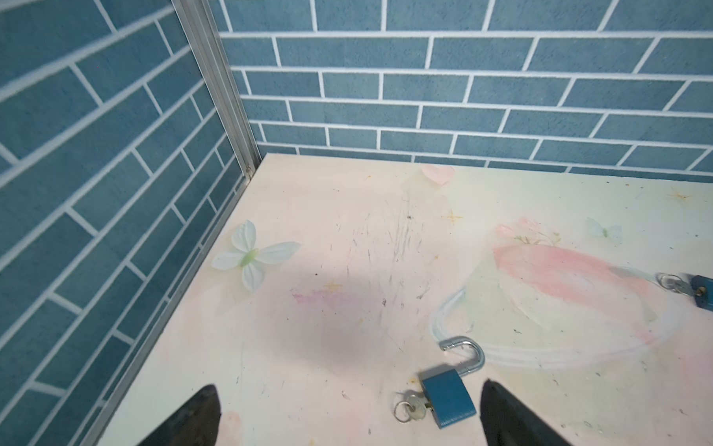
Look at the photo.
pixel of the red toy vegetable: Not in frame.
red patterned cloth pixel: No red patterned cloth visible.
small blue metal padlock (x, y): [447, 398]
